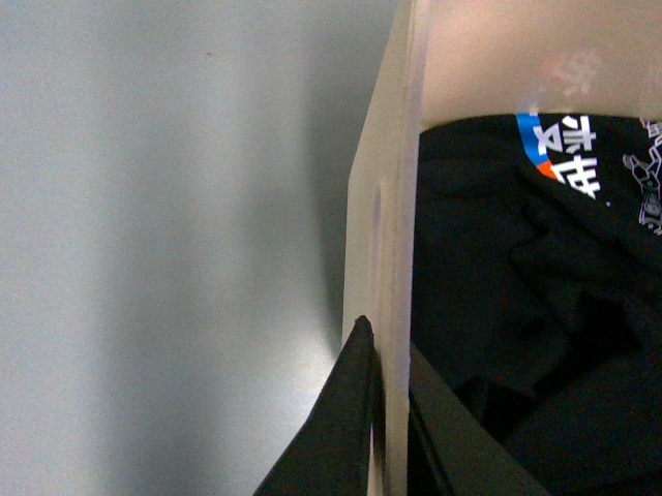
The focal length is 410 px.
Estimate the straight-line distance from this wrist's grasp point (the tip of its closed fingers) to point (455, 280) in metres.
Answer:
0.172

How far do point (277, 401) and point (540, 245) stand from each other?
213mm

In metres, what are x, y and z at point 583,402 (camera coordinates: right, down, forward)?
(0.146, 0.086, 0.236)

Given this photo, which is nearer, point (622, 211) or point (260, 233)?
point (622, 211)

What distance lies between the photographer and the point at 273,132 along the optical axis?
1.092 ft

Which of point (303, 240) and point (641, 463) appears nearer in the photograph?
point (641, 463)

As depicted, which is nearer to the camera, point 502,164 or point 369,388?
point 369,388

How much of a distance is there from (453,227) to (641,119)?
0.455 ft

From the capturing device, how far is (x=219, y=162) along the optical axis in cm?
32.8

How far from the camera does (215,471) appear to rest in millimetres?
299

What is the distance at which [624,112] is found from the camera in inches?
10.23

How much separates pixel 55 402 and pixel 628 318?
389 mm

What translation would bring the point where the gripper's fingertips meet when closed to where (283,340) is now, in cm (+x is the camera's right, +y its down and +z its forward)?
(-4.6, 4.7, 21.2)

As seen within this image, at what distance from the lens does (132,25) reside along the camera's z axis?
336mm

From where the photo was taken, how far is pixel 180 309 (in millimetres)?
312

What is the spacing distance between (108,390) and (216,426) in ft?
0.276

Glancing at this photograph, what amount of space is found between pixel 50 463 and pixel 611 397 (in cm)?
37.3

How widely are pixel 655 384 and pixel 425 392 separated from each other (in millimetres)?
245

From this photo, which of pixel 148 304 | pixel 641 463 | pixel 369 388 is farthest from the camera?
pixel 148 304

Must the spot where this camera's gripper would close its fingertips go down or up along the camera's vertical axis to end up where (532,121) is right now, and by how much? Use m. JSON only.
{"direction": "up", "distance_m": 0.104}

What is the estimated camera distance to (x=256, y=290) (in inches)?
12.49

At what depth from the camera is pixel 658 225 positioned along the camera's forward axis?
257 millimetres

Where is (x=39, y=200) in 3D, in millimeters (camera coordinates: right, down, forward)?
(-225, -41, 317)

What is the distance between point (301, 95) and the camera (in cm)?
33.8

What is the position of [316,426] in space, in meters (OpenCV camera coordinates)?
(-0.002, 0.027, 0.065)

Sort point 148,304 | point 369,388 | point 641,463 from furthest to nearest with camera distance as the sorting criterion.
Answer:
point 148,304, point 641,463, point 369,388

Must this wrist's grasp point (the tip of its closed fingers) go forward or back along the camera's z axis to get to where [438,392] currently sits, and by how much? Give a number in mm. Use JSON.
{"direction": "back", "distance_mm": 29}
